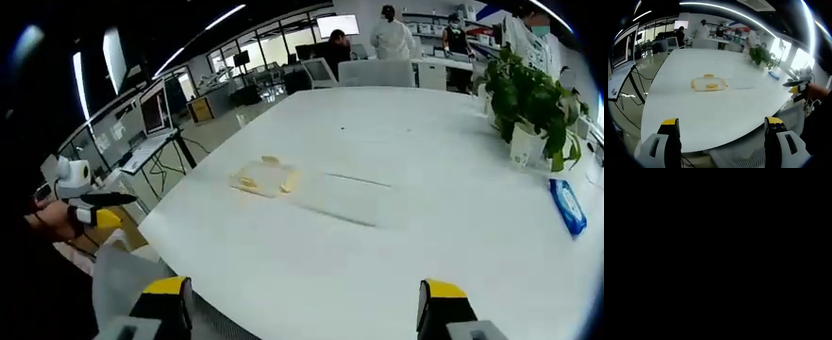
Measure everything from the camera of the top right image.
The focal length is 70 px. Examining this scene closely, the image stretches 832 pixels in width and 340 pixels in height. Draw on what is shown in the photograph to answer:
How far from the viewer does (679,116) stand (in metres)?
0.233

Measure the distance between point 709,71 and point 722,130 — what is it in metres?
0.402

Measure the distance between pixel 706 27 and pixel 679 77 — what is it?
2.228 m

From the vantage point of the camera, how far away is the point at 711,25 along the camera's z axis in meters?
3.461

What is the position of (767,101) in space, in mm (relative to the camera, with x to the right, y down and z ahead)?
(295, 117, 399)

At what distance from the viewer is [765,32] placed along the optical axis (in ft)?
12.132

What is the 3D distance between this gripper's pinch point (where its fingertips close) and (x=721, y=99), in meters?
0.228

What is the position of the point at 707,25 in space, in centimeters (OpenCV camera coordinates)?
(-89.8, -352.6, 334.5)

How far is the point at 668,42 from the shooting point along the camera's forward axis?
1.377 metres

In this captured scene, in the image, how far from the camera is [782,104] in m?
0.403

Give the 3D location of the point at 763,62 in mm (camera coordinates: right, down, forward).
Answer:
(487, -249, 759)

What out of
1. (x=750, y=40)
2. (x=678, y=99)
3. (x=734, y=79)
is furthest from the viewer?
(x=750, y=40)

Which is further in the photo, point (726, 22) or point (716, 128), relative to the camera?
point (726, 22)

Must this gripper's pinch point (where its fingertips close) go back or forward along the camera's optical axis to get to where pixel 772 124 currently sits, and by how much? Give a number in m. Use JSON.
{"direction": "back", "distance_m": 0.052}

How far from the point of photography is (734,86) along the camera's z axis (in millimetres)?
459

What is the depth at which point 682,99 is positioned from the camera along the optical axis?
297mm

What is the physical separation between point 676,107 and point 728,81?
1.124 feet

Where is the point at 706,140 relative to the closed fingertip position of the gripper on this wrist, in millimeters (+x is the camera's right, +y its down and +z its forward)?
(-48, 139, 64)

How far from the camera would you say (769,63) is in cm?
76.4

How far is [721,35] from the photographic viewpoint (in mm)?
3242

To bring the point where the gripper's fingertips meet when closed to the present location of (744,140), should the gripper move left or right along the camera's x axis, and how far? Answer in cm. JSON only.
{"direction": "right", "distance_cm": 8.5}

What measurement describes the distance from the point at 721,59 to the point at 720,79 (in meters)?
0.393

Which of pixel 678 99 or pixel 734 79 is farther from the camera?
pixel 734 79

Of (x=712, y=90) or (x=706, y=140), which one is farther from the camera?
(x=712, y=90)

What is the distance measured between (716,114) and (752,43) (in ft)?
5.275

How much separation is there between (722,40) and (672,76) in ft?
10.212

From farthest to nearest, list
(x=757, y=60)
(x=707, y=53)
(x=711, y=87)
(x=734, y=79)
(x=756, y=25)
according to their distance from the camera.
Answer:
1. (x=756, y=25)
2. (x=707, y=53)
3. (x=757, y=60)
4. (x=734, y=79)
5. (x=711, y=87)
